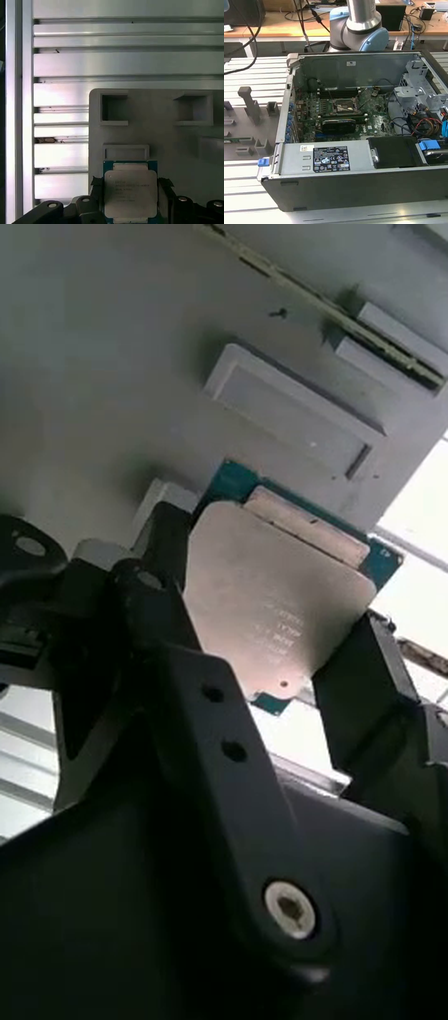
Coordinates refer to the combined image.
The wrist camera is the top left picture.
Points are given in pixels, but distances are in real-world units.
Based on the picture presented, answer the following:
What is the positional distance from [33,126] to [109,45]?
0.488ft

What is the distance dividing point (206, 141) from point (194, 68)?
9.9 centimetres

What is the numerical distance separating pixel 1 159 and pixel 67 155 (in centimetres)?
103.3

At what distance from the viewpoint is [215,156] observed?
19.8 cm

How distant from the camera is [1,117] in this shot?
107.8cm

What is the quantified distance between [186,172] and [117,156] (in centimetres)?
9.2

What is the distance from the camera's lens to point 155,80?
247mm

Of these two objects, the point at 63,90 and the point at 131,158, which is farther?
the point at 63,90

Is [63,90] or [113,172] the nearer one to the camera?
[113,172]

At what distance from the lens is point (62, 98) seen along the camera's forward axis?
247 mm

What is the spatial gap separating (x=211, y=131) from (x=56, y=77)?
0.711ft

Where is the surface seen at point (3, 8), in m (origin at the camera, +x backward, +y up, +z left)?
(-1.125, 0.616, 0.648)

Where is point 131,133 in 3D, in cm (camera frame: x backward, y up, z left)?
(-23.6, -2.8, -2.4)

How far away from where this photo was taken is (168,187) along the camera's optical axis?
5.29 inches

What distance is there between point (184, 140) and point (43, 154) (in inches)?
7.25

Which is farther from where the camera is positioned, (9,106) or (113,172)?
(9,106)

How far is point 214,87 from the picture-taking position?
0.244m

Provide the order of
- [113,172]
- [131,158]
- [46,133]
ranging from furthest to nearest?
1. [46,133]
2. [131,158]
3. [113,172]

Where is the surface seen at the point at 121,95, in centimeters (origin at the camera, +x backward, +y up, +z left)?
(-20.9, 1.8, -1.1)

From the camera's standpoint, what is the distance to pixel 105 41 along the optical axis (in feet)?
0.823

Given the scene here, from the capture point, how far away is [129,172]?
0.149 m

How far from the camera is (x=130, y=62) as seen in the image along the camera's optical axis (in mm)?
248

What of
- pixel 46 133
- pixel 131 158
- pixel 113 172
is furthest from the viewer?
pixel 46 133
